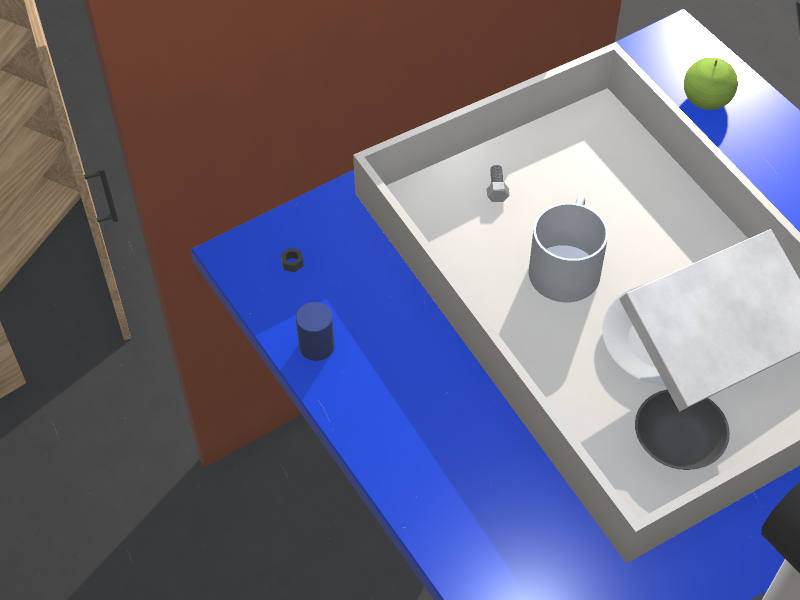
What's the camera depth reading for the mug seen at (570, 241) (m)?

1.69 metres

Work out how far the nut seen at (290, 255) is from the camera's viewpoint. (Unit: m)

1.69 metres

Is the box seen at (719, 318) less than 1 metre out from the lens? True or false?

false

